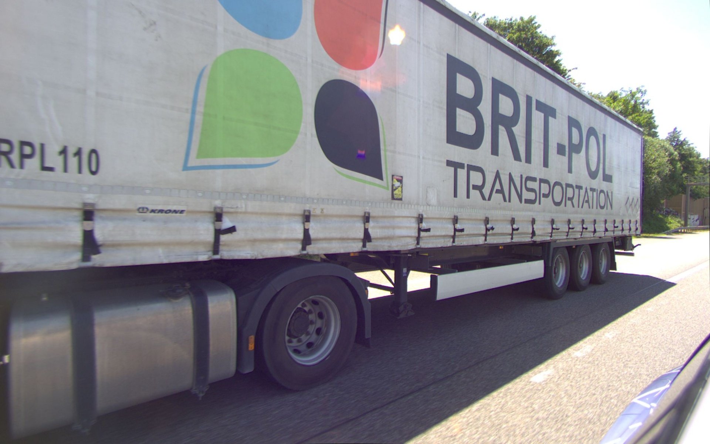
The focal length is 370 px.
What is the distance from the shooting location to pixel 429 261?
4.87m

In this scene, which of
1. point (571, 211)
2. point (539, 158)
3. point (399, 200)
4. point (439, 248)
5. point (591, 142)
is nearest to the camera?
point (399, 200)

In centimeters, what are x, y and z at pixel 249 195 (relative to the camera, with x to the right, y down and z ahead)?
(-73, -16, 265)

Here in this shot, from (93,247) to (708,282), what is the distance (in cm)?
1179

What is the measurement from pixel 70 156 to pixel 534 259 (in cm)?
627

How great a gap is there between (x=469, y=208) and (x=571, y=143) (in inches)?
144

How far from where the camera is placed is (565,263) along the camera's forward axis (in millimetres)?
7246

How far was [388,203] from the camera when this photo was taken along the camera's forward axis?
359cm

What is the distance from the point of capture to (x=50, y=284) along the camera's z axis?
2579 mm

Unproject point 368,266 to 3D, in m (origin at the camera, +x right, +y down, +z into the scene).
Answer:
(0.34, 0.89, 6.91)

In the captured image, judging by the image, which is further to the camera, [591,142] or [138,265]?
[591,142]

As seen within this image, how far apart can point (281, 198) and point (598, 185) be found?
769cm

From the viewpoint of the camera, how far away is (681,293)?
7.30 m

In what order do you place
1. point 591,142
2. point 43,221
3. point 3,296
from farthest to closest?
point 591,142
point 3,296
point 43,221

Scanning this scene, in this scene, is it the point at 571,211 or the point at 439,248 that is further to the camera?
the point at 571,211

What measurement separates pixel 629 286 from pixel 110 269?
9510 millimetres

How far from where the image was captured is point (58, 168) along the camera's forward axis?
2046 millimetres

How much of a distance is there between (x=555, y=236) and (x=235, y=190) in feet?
19.3

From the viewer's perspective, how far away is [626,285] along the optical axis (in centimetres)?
813

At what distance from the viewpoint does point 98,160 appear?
2221mm

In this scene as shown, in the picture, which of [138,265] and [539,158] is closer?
[138,265]

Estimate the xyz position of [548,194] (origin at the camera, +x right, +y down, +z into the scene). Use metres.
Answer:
(3.36, -0.38, 6.22)

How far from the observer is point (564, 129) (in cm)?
664
